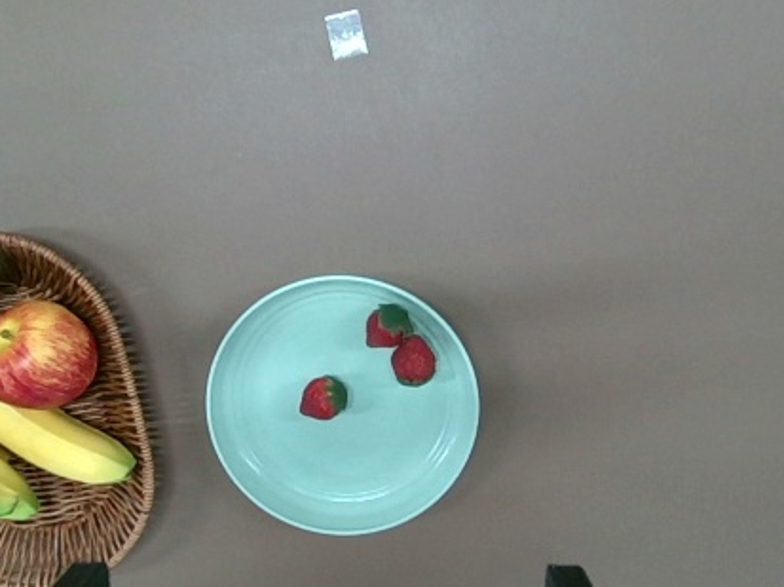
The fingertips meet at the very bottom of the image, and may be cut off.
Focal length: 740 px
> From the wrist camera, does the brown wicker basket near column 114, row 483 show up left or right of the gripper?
left
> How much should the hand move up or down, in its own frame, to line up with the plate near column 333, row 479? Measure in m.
down by 0.108m
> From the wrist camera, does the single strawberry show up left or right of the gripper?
left
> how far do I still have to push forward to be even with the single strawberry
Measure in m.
0.363m
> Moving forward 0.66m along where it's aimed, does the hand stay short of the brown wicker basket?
no
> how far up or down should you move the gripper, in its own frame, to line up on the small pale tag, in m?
up by 0.215m
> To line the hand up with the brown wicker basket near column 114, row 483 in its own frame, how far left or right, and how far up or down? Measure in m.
left by 0.191m, down by 0.111m
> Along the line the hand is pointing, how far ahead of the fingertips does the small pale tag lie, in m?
0.362m
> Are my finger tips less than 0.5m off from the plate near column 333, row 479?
yes
